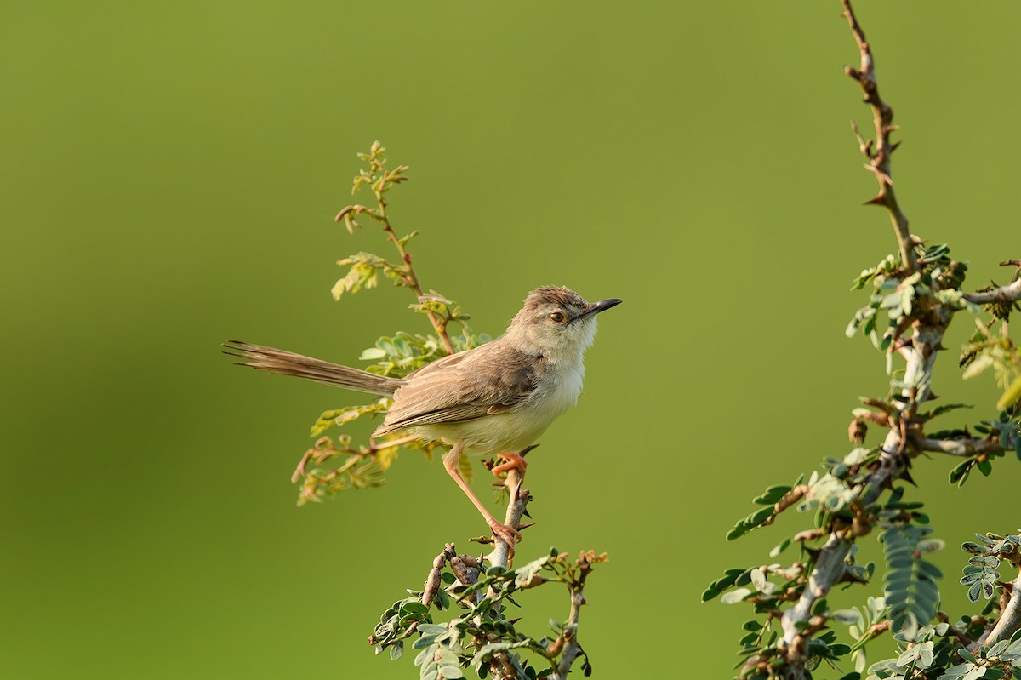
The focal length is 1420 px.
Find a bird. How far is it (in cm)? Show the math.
Pixel: (474, 384)
Opposite edges: (238, 362), (584, 372)
Size in the image = sqrt((584 - 238)^2 + (372 - 362)^2) = 346 px
Physical size ≈ 10.3 cm
Distance = focal length * physical size / size in the image = 1420 * 10.3 / 346 = 42.3 cm
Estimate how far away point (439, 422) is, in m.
0.408
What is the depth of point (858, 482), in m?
0.241
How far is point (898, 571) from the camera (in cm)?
24.0
